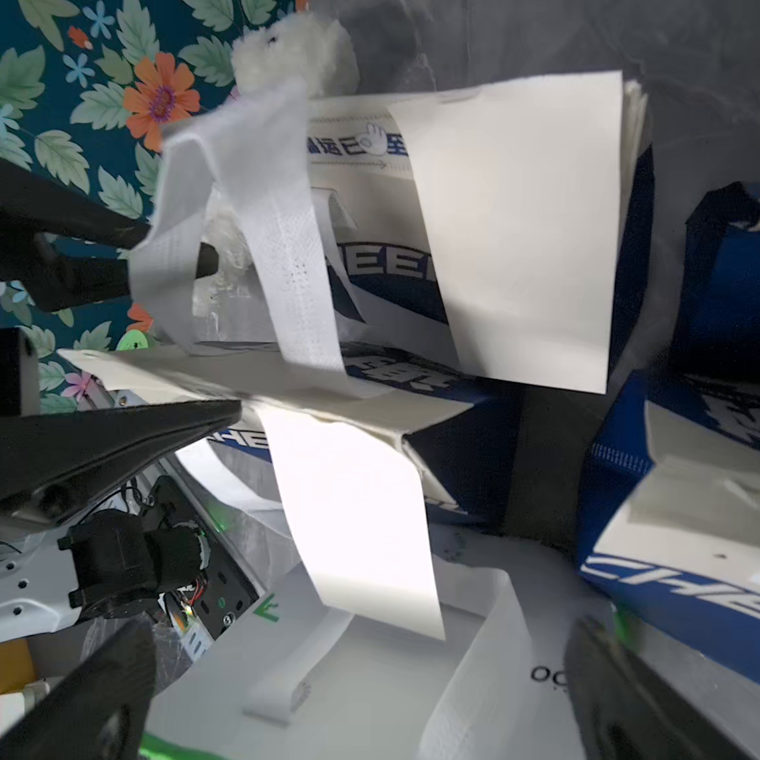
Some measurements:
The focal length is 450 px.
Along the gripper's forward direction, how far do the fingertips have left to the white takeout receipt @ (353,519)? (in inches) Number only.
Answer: 3.3
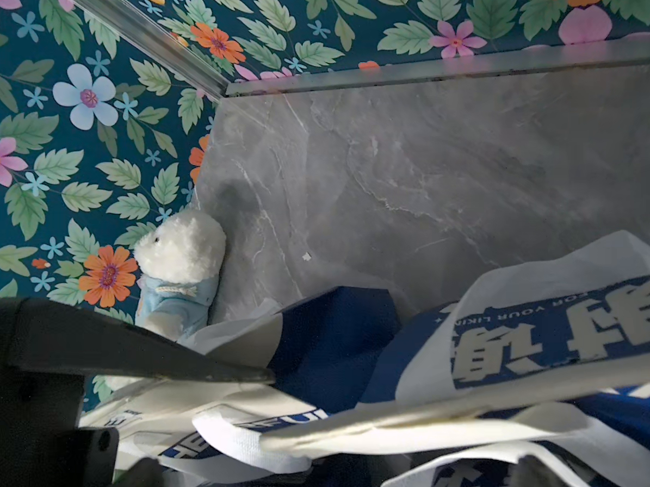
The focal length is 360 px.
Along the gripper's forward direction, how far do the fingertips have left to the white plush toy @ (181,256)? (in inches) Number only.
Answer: 15.1
